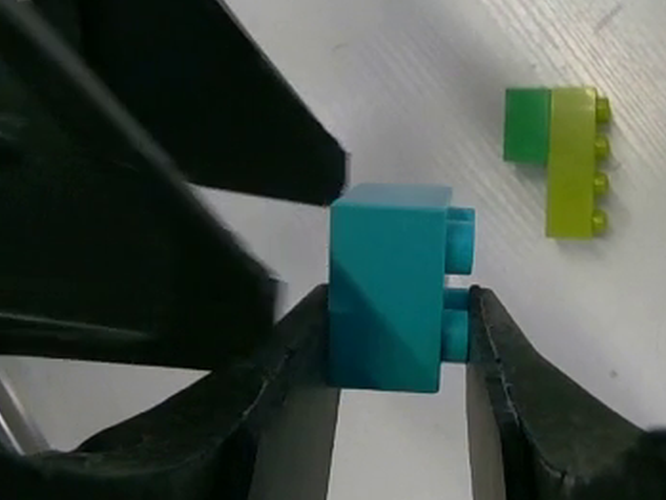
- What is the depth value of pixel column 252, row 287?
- around 9.1 cm
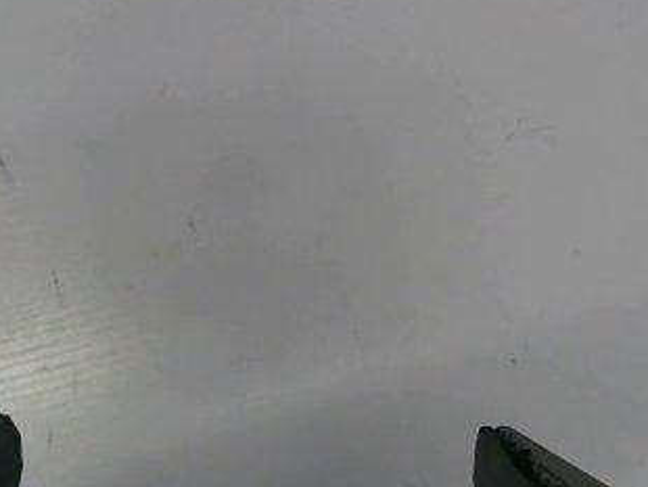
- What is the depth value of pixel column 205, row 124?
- around 37.9 cm
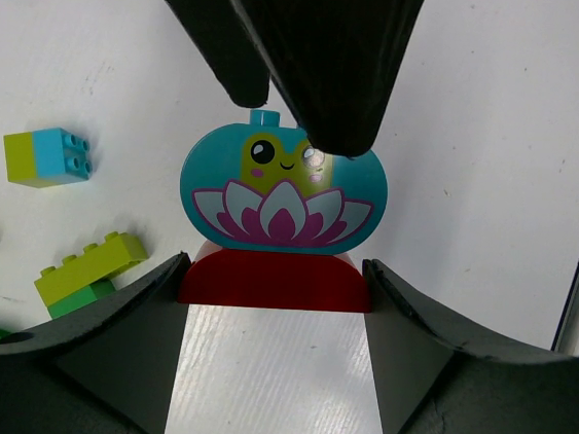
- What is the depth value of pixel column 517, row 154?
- around 29.7 cm
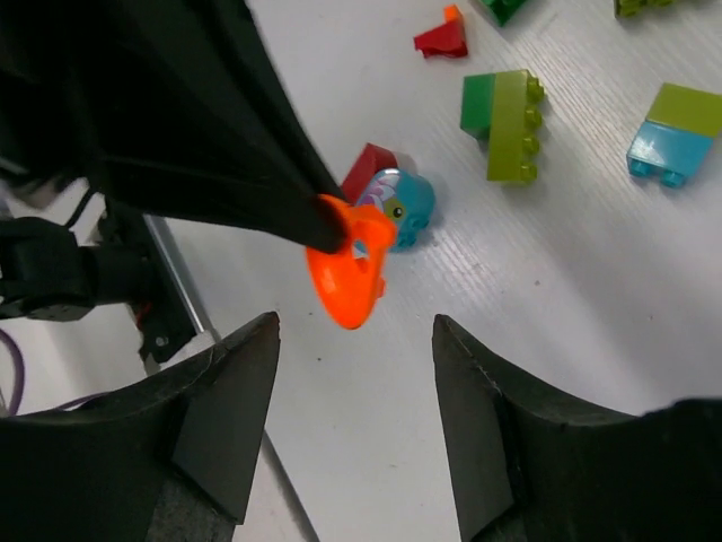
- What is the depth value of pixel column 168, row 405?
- around 7.4 cm
